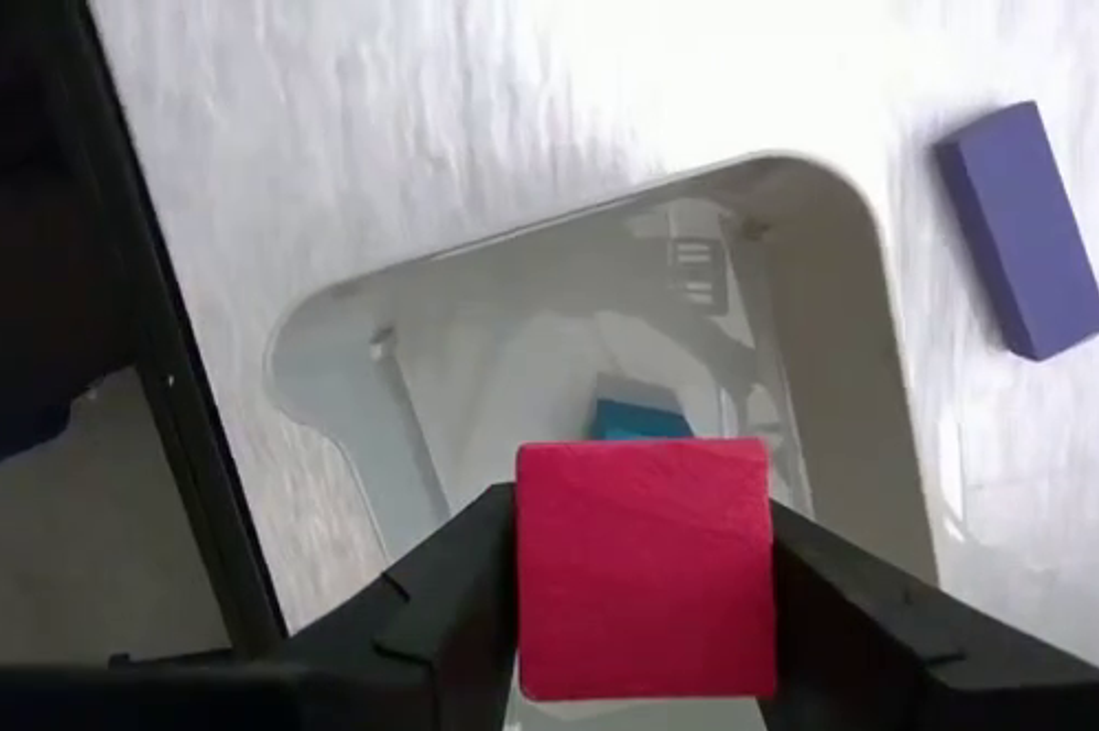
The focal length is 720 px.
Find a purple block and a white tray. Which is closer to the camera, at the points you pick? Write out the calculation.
Purple block: at (1020, 227), depth ≈ 21.3 cm
White tray: at (827, 265), depth ≈ 18.3 cm
Compare the depths: 18.3 < 21.3
Closer: white tray
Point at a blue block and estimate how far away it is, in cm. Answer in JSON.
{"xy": [628, 415], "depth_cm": 23.7}
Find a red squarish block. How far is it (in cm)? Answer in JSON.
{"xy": [646, 562], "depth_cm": 8.5}
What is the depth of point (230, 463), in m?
0.253
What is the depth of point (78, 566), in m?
1.170
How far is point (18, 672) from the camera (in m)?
0.036
